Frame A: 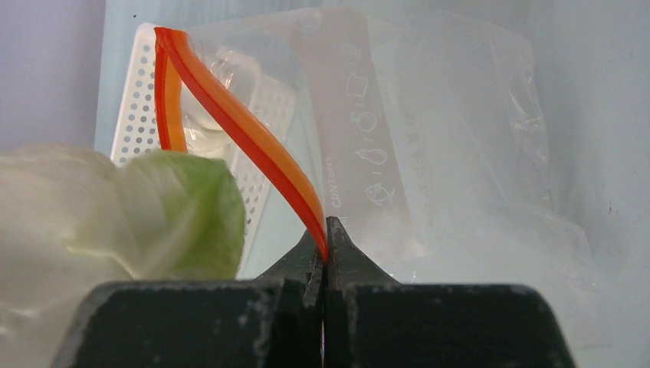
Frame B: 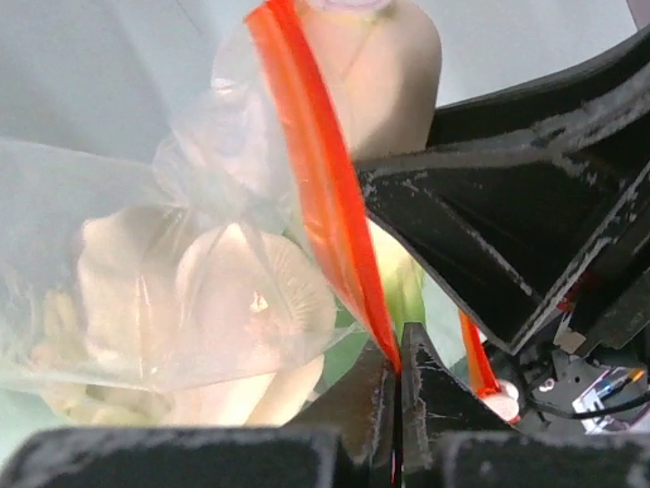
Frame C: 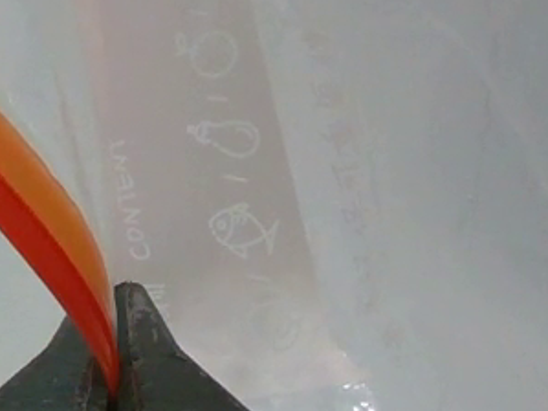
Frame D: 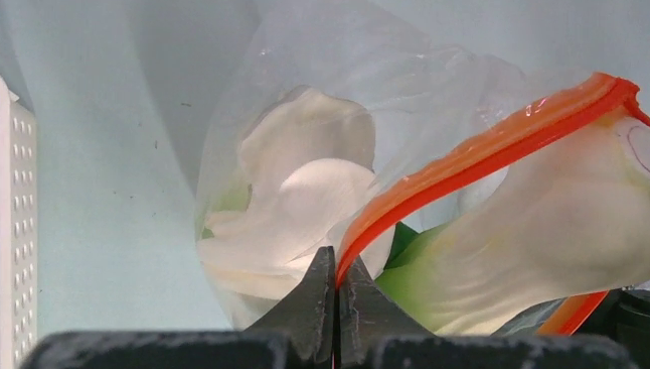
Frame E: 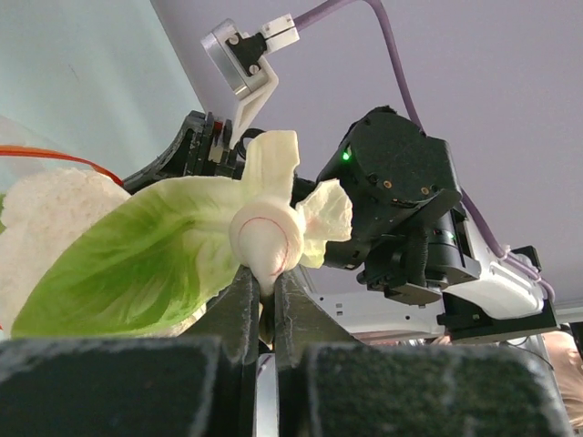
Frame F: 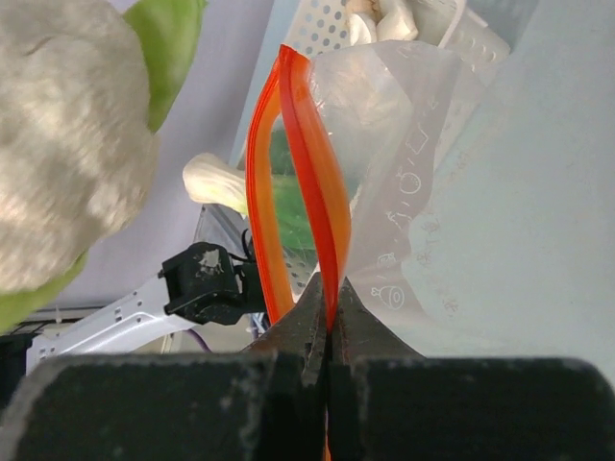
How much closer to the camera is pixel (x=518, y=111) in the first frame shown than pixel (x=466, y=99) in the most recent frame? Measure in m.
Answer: 0.072 meters
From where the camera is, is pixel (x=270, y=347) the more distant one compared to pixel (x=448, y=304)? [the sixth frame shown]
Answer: no
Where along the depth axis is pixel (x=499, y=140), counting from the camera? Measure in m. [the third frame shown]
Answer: approx. 0.298 meters
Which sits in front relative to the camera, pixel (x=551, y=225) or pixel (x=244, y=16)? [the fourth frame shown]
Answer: pixel (x=551, y=225)
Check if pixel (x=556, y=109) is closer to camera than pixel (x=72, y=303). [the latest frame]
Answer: yes
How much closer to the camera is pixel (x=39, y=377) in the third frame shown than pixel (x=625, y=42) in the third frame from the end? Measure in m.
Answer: 0.393 meters
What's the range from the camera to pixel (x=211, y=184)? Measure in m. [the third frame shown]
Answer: approx. 0.321 meters
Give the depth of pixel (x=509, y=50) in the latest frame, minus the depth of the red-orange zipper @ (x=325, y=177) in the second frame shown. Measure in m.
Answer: 0.193 meters
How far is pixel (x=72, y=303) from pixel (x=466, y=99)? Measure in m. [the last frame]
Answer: approx. 0.739 meters
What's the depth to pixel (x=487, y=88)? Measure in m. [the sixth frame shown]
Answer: approx. 0.334 meters
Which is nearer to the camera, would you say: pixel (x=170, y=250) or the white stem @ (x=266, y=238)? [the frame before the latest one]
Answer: the white stem @ (x=266, y=238)
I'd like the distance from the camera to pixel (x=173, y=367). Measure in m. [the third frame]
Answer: approx. 0.099 meters
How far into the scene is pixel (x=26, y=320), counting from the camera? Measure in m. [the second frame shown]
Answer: approx. 0.329 meters
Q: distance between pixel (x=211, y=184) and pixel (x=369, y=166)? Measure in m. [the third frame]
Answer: approx. 0.062 meters
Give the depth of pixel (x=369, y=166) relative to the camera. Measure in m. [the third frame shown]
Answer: approx. 0.309 meters
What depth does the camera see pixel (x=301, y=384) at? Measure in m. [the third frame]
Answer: approx. 0.322 meters
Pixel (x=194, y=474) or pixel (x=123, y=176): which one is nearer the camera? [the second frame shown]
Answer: pixel (x=194, y=474)
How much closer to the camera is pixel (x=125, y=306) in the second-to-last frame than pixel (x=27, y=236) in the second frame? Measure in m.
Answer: 0.192 meters
